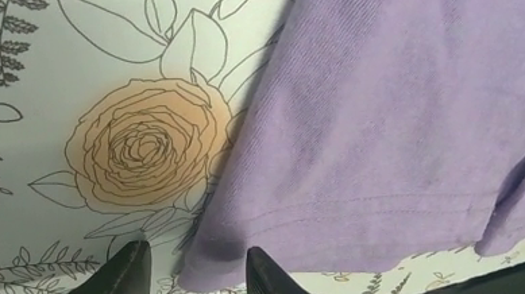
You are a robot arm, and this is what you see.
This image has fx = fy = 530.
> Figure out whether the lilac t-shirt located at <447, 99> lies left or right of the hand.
Going by the photo, right.
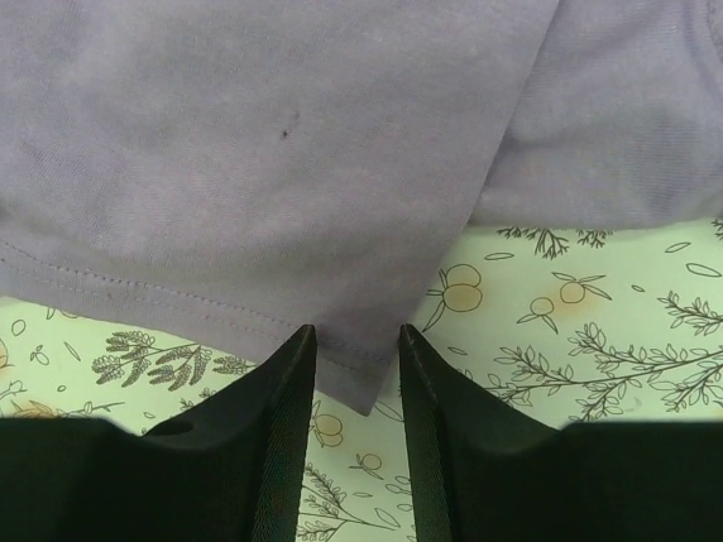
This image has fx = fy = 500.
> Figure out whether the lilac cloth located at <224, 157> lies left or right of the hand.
Going by the photo, left.
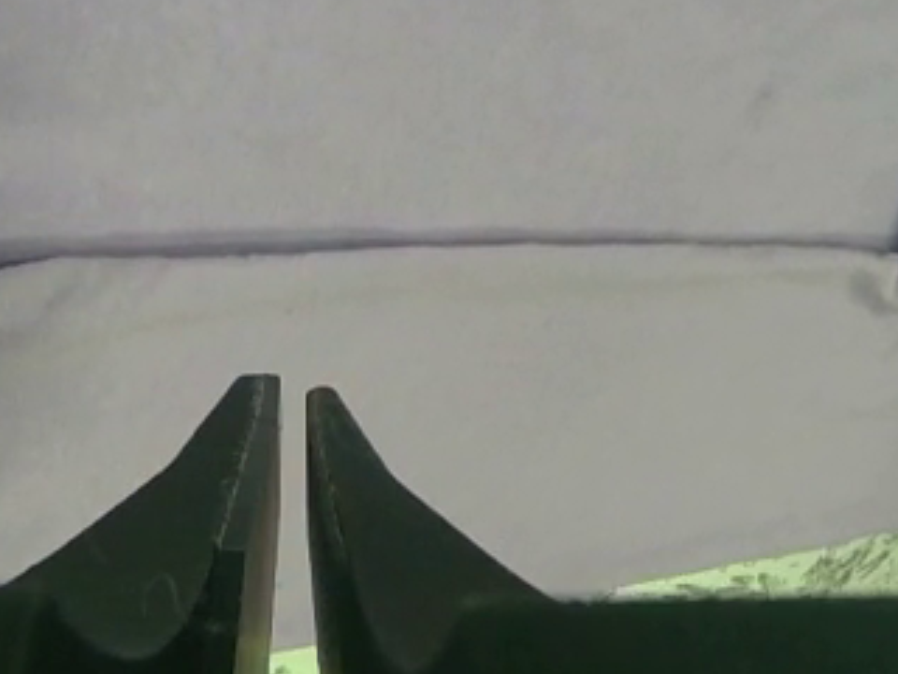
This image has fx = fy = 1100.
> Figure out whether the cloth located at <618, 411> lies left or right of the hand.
Going by the photo, right.
